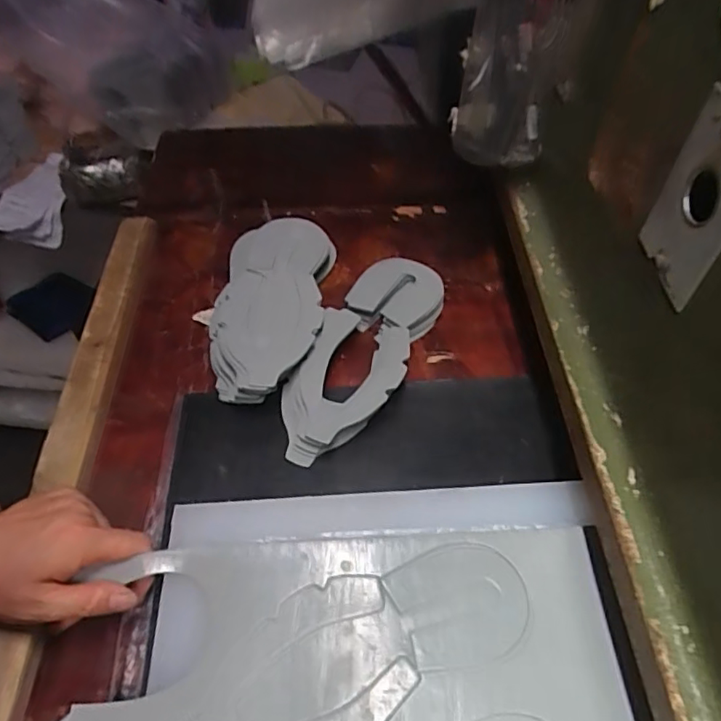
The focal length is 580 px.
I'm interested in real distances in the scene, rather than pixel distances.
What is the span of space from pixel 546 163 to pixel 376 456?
0.29m

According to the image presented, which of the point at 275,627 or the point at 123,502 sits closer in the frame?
the point at 275,627

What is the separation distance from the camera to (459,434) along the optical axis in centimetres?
45.9

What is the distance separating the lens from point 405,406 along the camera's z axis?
1.590 ft

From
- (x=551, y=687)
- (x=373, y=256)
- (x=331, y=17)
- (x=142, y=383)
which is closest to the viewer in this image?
(x=551, y=687)

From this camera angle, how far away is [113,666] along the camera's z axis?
36.5 centimetres

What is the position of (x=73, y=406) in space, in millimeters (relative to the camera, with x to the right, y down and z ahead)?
(-230, 37, 465)

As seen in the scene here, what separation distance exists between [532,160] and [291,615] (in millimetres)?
404

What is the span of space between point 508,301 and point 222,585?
361 mm

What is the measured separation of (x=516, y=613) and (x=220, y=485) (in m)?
0.22

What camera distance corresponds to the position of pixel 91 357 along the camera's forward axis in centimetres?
48.6

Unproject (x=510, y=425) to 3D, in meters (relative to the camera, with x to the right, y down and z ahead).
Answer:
(0.120, 0.052, 0.464)

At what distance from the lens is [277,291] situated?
0.51m

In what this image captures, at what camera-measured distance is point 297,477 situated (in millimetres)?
441

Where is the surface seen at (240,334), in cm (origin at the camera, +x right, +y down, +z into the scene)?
(-9.9, -2.1, 48.0)

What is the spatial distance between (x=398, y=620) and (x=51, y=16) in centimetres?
97.3

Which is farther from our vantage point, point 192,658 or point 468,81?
point 468,81

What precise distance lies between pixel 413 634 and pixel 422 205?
46.1 cm

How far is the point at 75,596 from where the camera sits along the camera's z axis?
346 millimetres

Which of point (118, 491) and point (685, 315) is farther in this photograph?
point (118, 491)

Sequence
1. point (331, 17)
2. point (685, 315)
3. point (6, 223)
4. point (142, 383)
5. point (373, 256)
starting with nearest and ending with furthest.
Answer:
point (685, 315)
point (331, 17)
point (142, 383)
point (373, 256)
point (6, 223)

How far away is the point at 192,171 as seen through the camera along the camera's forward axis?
702mm

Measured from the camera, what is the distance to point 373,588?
1.201 feet
